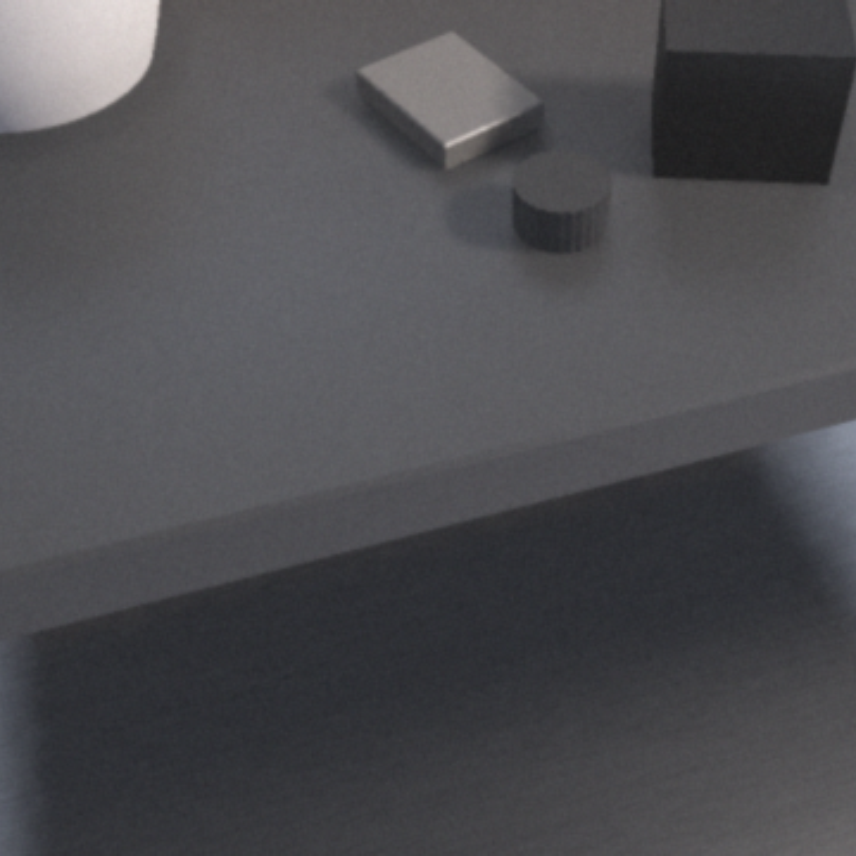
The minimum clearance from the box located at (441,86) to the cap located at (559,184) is 0.028 metres.
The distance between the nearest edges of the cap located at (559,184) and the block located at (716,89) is 0.024 metres.
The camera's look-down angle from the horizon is 49°.
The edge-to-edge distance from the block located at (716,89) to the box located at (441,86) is 0.039 metres.
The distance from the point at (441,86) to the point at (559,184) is 0.075 metres.
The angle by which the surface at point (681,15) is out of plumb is 90°.
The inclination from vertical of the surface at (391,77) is 89°.
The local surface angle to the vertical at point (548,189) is 90°.
